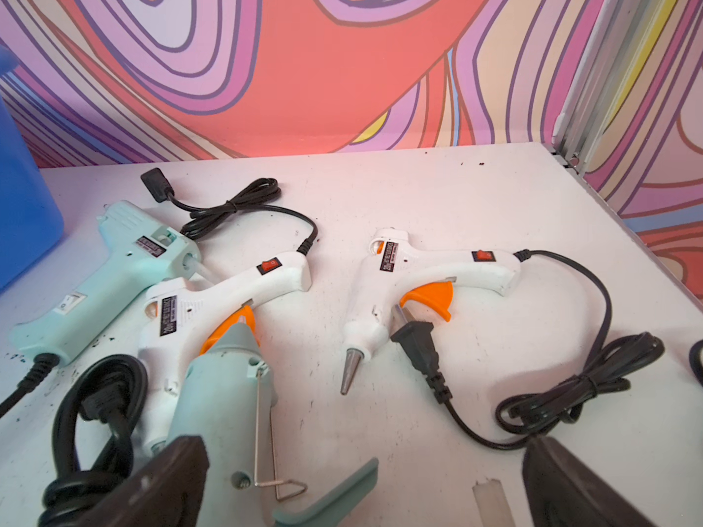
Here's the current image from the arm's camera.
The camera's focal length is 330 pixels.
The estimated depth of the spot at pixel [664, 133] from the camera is 11.7 in.
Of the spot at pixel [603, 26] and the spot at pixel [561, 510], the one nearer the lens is the spot at pixel [561, 510].
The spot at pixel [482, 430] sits 6.8 in from the camera.
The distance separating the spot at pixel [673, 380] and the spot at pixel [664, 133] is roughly 9.3 in.
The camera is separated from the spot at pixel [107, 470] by 5.8 in.
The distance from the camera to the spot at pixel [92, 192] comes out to 13.8 in.
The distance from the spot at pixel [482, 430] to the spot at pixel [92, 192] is 15.9 in.
